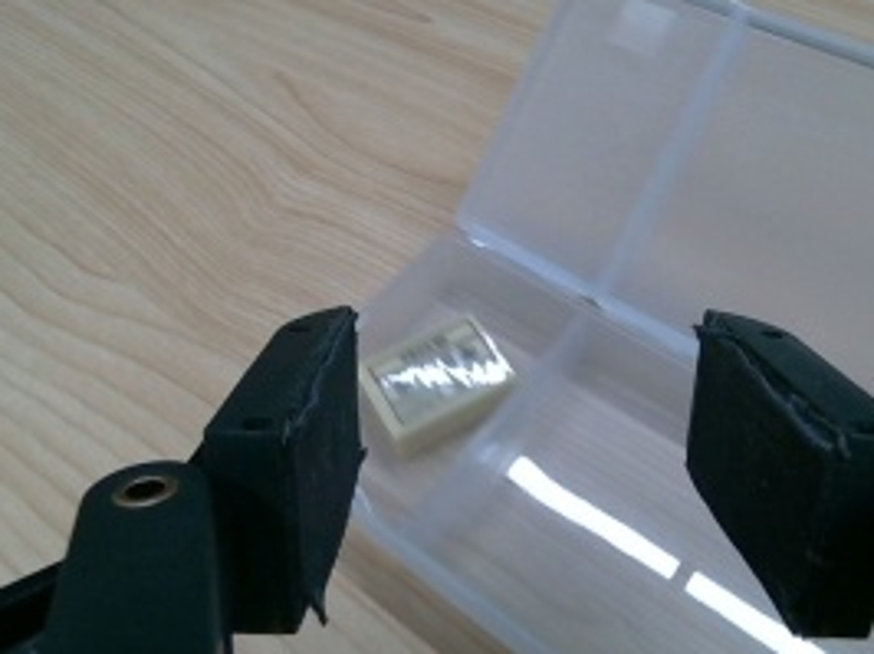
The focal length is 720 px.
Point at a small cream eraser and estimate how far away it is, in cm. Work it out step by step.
Pixel: (432, 382)
Opposite edges: (379, 413), (498, 350)
Apparent span = √((498 - 379)² + (413 - 350)²) = 135 px
Actual span ≈ 3.4 cm
Depth = focal length · actual span / apparent span = 720 · 3.4 / 135 = 18.1 cm
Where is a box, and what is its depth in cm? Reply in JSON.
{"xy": [744, 169], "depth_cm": 15.7}
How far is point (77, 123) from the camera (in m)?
0.244
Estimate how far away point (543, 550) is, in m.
0.156
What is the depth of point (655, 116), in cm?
16.4
